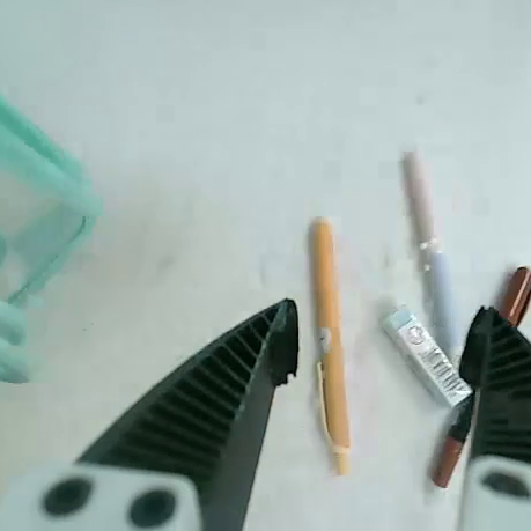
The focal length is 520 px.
- Let me know the length of the small eraser. Report lengths in mm. Format: JSON
- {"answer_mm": 67}
- Looking at the picture, what's the actual width of the small eraser (mm)? Format: JSON
- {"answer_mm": 20}
- i need the depth for the small eraser
Report lengths in mm. Format: JSON
- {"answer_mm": 298}
- Judging from the image, how far is the small eraser seen at (x=425, y=358) from the brown pen seen at (x=516, y=296) (mm)? Format: JSON
- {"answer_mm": 77}
- How far are the orange pen seen at (x=329, y=334) and the pale pen seen at (x=427, y=248) from each other (mm)? Format: JSON
- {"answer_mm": 87}
